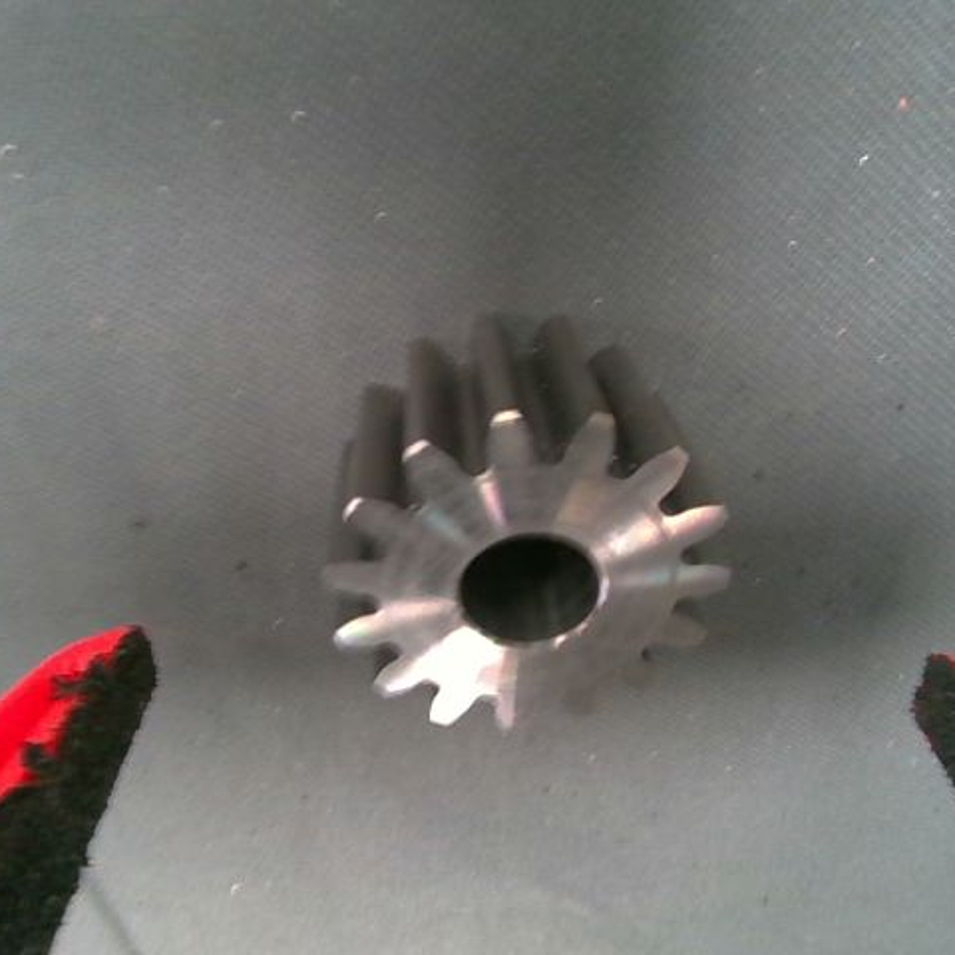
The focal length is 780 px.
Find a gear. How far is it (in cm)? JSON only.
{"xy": [530, 572], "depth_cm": 8.5}
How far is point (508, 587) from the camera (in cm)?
8.5
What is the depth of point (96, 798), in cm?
7.8
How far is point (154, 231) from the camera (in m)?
0.082
